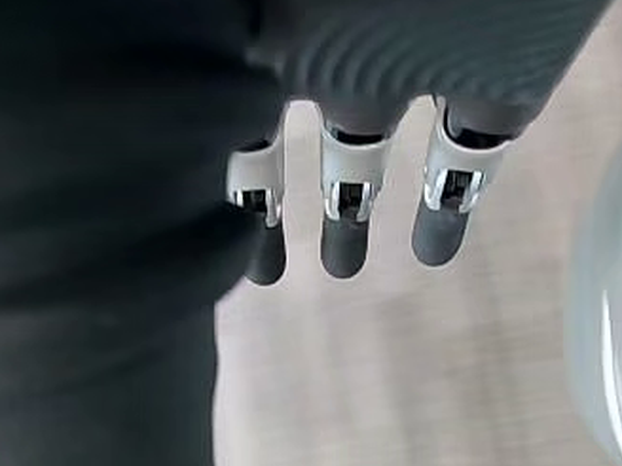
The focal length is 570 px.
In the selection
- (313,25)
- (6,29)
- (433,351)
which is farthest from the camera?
(433,351)

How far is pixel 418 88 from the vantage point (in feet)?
0.314

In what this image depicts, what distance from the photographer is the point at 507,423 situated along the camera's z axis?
556mm

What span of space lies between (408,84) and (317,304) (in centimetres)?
61.4

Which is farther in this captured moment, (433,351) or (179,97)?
(433,351)

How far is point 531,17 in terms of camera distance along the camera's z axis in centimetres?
8.1

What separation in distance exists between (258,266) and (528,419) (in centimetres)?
46.7

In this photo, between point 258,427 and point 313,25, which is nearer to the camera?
point 313,25

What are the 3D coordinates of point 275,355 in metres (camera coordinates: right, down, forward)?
(-0.044, 0.155, 0.709)

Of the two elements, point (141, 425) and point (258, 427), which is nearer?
point (141, 425)

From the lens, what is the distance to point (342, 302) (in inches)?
26.81

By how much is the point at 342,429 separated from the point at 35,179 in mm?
641

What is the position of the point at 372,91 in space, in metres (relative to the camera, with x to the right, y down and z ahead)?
(0.009, -0.021, 0.092)

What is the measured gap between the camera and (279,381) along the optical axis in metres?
0.696

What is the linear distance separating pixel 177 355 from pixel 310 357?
0.643 metres

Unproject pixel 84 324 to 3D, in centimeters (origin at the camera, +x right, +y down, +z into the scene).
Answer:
(-1.9, 0.8, 4.8)

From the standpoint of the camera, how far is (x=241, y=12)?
5.5 cm

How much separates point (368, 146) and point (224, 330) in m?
0.631

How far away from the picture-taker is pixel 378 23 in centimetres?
7.4

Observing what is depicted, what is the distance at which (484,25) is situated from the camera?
8.0cm

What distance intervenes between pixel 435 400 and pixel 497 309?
0.117 metres

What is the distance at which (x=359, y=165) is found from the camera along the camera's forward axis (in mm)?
165

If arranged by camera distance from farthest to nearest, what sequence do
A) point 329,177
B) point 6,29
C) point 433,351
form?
point 433,351 > point 329,177 > point 6,29
